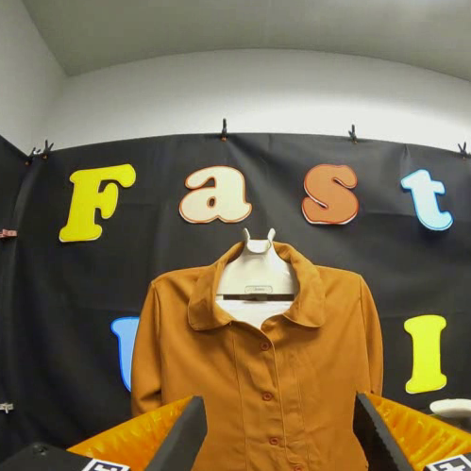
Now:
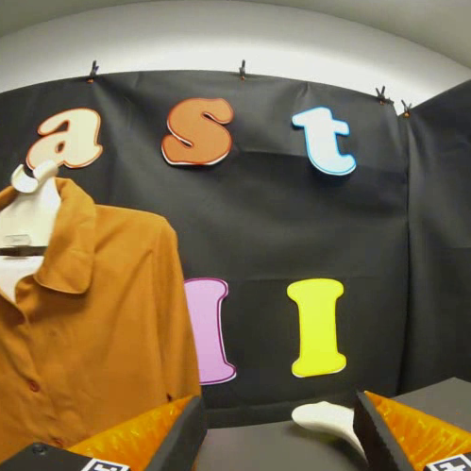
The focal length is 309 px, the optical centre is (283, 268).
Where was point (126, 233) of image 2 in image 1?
[342, 286]
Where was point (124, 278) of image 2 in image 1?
[345, 316]
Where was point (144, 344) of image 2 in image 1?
[360, 359]
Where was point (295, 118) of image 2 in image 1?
[403, 181]
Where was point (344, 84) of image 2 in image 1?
[433, 143]
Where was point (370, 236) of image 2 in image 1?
[466, 278]
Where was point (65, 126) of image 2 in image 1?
[212, 182]
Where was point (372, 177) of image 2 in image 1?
[463, 229]
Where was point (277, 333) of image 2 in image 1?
[396, 359]
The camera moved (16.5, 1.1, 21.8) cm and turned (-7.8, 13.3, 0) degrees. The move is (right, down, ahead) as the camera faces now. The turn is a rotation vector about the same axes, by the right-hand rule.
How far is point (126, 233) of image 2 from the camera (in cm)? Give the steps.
Same point in image 1: (342, 286)
Lens distortion: too large to triangulate
Depth by eye ≈ 33.8 cm
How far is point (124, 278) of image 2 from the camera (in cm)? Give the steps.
Same point in image 1: (345, 316)
Lens distortion: too large to triangulate
Depth by eye ≈ 32.1 cm
